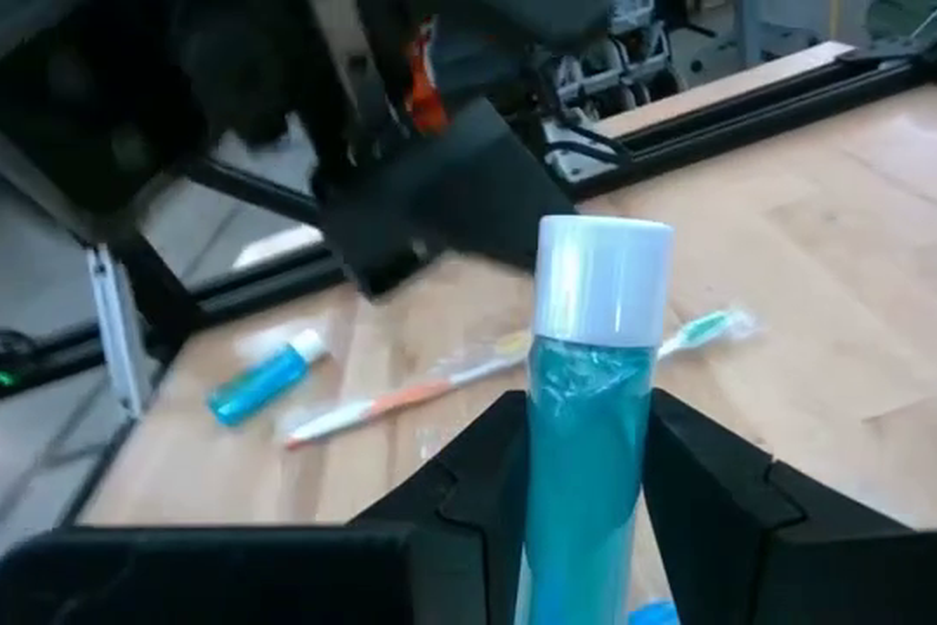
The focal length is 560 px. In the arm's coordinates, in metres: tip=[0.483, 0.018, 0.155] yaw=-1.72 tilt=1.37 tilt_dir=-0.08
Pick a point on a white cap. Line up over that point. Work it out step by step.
White cap: pixel (602, 283)
Spot straight below the gripper: (581, 410)
Offset right in the image: about 0.011 m
Offset up in the image: about -0.004 m
Image right, in the arm's axes = (cos(yaw), sin(yaw)) = (cos(-1.72), sin(-1.72)) = (-0.149, -0.989)
Image up, in the arm's axes = (-sin(yaw), cos(yaw)) = (0.989, -0.149)
Move = offset right * image right + offset up * image up = 0.011 * (-0.149, -0.989) + (-0.004) * (0.989, -0.149) = (-0.006, -0.010) m
Target = tip + move = (0.483, 0.018) + (-0.006, -0.010) = (0.477, 0.008) m
Distance to move = sqrt((-0.006)^2 + (-0.010)^2) = 0.012 m
Lined up before the move (within 0.02 m)? 0.012 < 0.02, so yes
